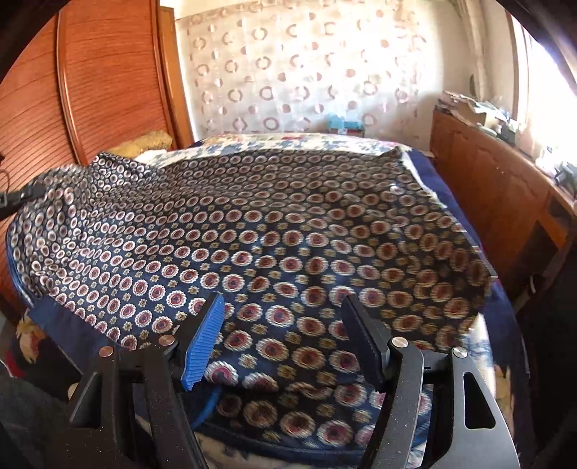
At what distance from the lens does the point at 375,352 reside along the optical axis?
0.068 metres

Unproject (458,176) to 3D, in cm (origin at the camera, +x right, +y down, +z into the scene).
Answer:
(125.9, -44.3, 117.1)

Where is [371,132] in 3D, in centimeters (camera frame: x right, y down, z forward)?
(79.8, -95.9, 171.7)

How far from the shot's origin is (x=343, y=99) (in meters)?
1.618

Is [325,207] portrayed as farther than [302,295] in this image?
Yes

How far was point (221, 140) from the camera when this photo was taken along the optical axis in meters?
1.283

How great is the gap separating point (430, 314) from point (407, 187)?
145mm

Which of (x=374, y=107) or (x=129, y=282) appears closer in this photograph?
(x=129, y=282)

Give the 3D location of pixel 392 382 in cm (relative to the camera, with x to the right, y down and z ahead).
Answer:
(3.5, 4.6, 5.4)

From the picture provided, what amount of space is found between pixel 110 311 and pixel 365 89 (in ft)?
6.857

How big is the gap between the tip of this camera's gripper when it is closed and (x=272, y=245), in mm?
52

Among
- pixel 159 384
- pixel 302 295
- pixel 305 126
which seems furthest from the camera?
pixel 305 126

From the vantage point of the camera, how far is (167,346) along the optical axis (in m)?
0.067

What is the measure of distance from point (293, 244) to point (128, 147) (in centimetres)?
48.0

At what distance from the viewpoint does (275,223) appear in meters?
0.189

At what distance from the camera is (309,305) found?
130 mm

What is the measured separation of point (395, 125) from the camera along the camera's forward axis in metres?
1.609

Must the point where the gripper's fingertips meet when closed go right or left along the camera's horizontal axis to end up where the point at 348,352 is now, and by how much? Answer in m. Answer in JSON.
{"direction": "right", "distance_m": 0.034}

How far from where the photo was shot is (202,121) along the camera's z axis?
198.2 cm

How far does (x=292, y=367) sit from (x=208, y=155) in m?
0.412

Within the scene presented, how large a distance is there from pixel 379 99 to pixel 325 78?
1.643ft

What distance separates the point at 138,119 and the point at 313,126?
4.843ft

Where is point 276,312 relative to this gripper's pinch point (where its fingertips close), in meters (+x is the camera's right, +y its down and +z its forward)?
(-0.005, 0.007, -0.001)

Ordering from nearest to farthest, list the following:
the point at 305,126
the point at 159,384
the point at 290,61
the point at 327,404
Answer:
the point at 159,384 → the point at 327,404 → the point at 290,61 → the point at 305,126

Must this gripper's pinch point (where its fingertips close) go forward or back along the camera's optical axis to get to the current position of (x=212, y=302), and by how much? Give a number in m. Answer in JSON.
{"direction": "back", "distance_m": 0.029}

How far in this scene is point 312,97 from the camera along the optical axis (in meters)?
1.662

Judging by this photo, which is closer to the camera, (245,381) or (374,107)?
(245,381)
